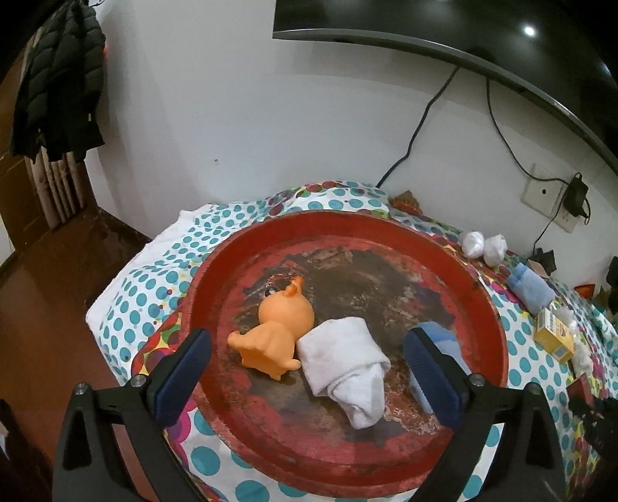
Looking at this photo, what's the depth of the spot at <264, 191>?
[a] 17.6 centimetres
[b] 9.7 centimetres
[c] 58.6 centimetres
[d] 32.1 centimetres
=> c
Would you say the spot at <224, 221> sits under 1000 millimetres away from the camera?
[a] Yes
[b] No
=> a
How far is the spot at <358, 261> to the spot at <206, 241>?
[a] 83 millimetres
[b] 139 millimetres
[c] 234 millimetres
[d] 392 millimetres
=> d
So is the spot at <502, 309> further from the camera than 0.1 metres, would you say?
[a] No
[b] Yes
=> b
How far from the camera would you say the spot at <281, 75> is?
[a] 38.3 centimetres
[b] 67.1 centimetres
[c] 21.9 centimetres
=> a
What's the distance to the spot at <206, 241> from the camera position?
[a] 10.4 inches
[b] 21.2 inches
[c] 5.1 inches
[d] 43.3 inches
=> b
